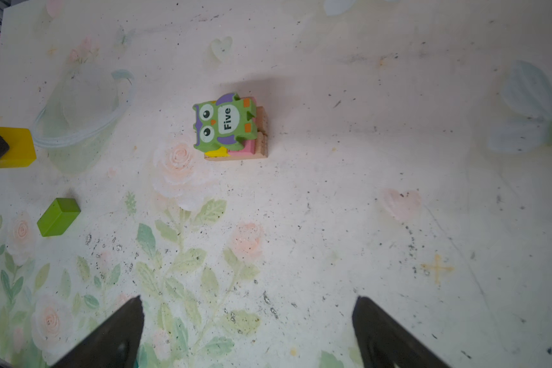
the pink slab at (248, 147) forward distance from tips along the gripper's axis:
17 cm
the yellow bar at (214, 152) forward distance from tips along the gripper's axis:
18 cm
Cam-frame fingertip up/down to face the pink slab at (248, 147):
Up
